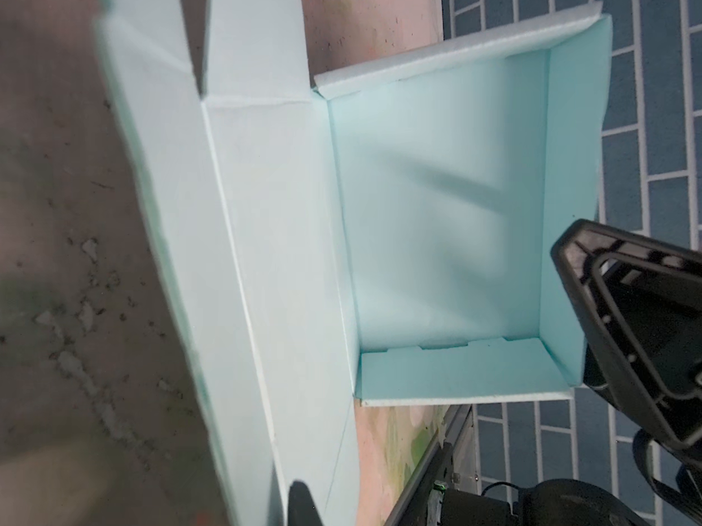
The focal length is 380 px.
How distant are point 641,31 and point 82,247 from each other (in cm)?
70.2

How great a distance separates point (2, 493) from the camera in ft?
0.22

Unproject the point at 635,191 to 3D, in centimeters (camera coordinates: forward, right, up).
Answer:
(58.3, 35.3, 8.3)

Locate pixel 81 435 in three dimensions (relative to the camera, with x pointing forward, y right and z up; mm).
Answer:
(83, -68, -41)

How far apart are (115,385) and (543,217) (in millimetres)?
218

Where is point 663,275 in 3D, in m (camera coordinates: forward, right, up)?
(0.165, 0.110, -0.005)

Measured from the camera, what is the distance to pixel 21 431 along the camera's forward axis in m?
0.07

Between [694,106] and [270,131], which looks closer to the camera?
[270,131]

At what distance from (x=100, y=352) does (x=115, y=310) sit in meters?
0.01

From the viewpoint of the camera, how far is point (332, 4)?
24.6cm

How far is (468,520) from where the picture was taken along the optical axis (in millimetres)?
334

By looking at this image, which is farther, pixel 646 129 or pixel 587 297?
pixel 646 129

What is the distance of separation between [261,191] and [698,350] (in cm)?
16.7

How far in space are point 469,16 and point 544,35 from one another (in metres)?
0.56

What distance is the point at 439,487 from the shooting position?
0.36 metres

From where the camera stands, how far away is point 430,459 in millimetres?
394

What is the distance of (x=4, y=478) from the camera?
67mm

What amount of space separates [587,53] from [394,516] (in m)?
0.29

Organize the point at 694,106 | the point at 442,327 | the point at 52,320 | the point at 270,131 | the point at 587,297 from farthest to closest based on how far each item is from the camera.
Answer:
the point at 694,106, the point at 442,327, the point at 587,297, the point at 270,131, the point at 52,320

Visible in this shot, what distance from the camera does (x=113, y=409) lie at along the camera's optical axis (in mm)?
91

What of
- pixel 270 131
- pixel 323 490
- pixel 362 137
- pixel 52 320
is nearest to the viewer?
pixel 52 320

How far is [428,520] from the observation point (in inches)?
13.21

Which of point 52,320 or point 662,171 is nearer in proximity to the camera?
point 52,320
